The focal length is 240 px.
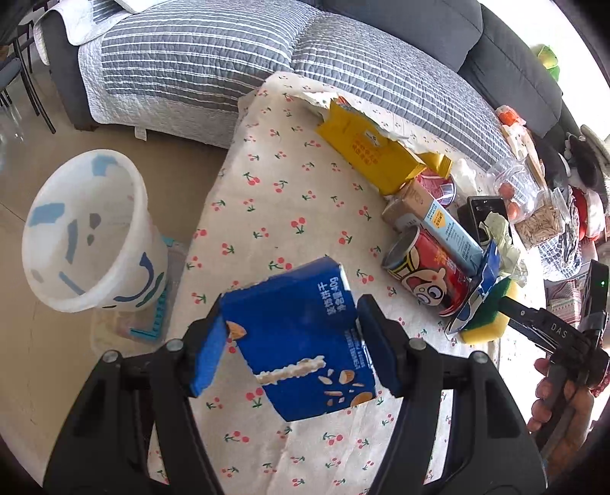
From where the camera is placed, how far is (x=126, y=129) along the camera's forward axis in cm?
55.1

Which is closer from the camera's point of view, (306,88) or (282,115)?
(282,115)

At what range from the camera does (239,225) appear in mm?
217

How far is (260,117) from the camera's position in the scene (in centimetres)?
28.4

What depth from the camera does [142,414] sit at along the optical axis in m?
0.05

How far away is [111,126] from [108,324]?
660mm

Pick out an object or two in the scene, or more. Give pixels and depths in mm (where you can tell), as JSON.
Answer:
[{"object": "worktop", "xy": [290, 198], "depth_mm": 241}, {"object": "blue box", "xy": [301, 343], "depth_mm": 98}, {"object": "bin", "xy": [88, 232]}]

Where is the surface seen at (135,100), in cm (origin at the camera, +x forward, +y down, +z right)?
(39.1, -33.7, -38.6)

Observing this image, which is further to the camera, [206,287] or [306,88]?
[306,88]

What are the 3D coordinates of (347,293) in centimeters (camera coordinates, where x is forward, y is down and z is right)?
(9.7, 2.3, 2.2)

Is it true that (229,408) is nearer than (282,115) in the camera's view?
Yes

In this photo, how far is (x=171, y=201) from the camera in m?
0.51

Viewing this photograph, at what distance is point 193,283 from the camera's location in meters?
0.19

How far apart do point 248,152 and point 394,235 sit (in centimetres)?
19.7

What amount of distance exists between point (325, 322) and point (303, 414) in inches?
2.32

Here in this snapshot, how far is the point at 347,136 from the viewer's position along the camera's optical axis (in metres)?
0.26

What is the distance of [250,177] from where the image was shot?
241 mm

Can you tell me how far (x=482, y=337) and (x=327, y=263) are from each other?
0.24 m
